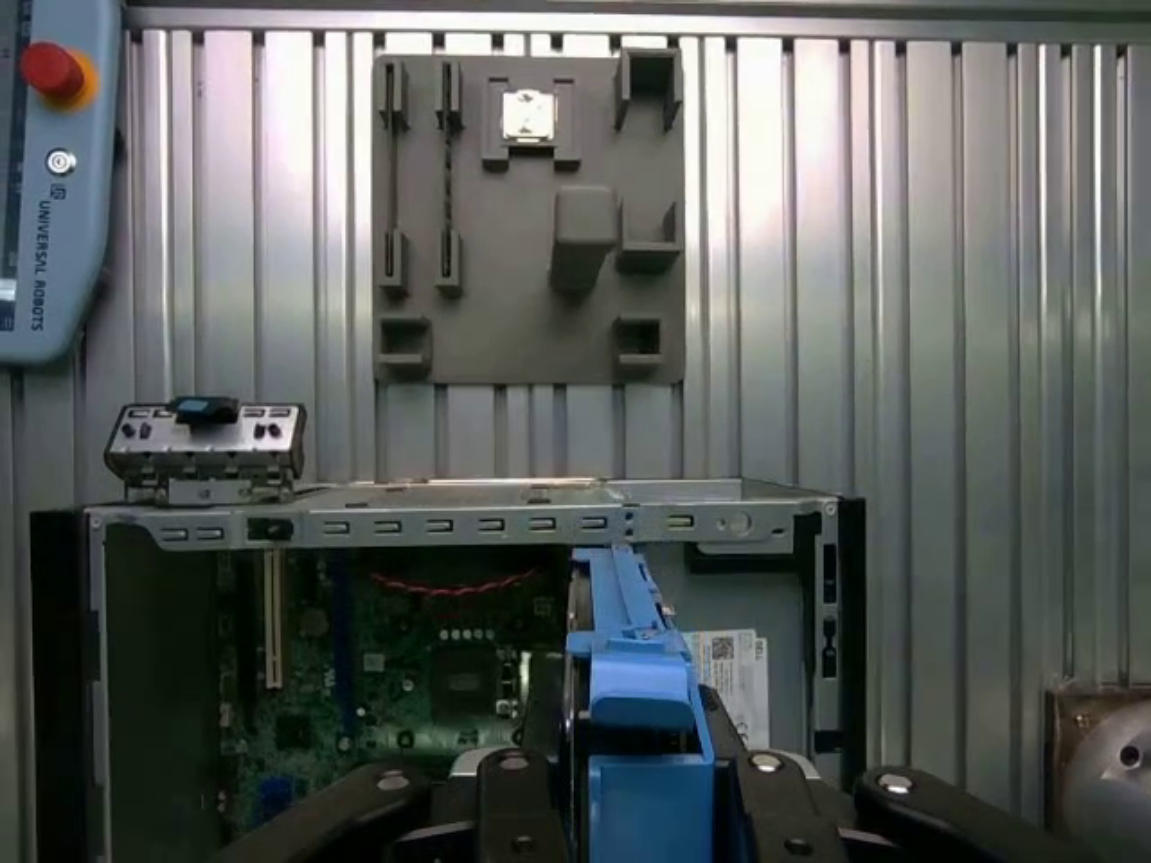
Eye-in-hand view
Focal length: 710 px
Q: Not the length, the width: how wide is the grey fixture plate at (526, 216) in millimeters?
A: 201
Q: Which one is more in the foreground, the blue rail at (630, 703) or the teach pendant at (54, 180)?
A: blue rail
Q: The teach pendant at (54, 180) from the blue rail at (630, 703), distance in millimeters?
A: 492
